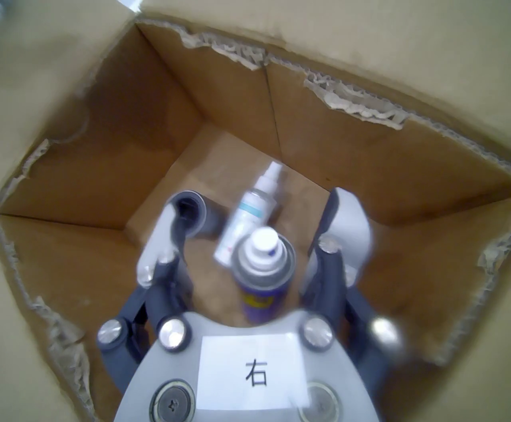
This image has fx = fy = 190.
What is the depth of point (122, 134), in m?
0.215
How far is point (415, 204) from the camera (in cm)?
13.5
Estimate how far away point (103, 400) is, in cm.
10.1
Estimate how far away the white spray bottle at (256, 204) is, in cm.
22.1
